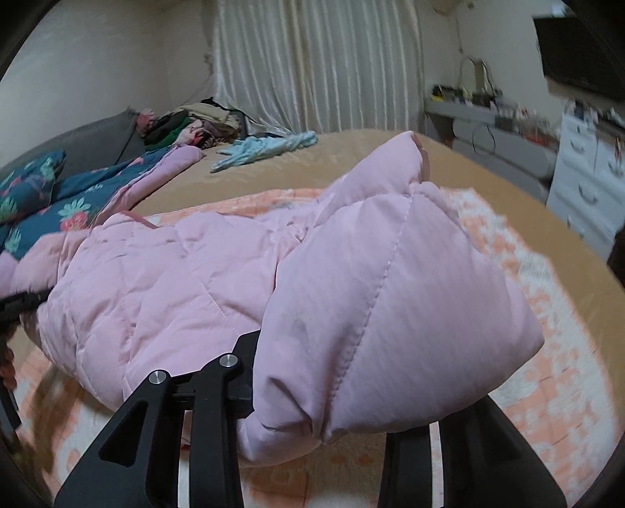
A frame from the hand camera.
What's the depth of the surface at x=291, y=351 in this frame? approximately 6.3 cm
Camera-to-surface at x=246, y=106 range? approximately 214.1 cm
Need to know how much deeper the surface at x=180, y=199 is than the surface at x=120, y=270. approximately 54.0 cm
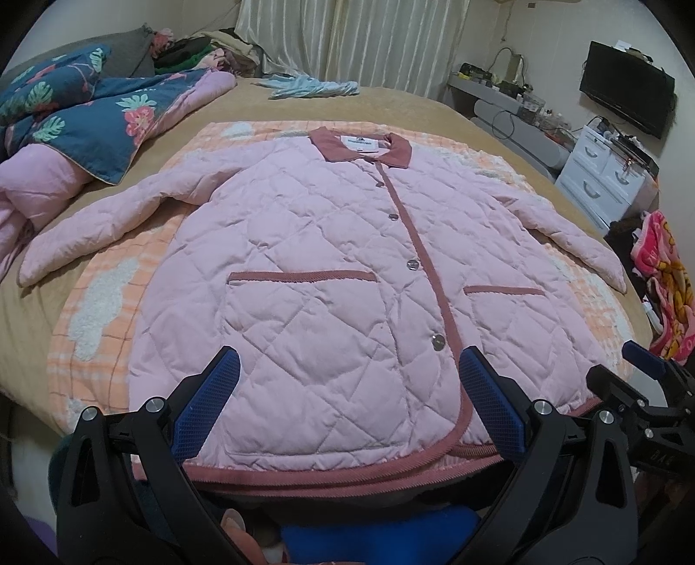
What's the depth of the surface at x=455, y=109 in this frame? approximately 243.5 cm
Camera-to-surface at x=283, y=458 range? approximately 16.4 cm
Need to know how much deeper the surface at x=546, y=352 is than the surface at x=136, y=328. approximately 4.4 cm
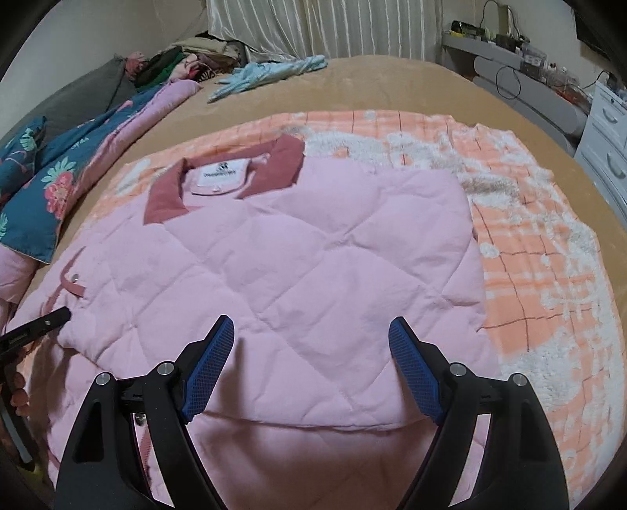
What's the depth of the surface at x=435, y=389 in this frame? approximately 6.4 cm
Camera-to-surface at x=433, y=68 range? approximately 76.9 cm
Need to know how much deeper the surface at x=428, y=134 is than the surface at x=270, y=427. approximately 18.7 cm
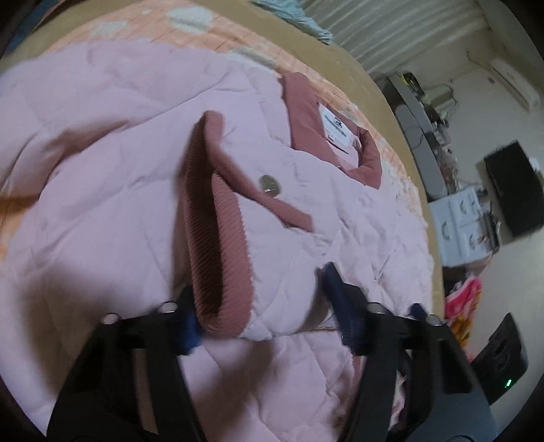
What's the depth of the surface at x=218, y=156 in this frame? approximately 11.1 cm
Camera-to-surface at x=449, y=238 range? approximately 109.6 cm
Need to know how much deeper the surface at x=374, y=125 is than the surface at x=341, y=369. approximately 42.1 cm
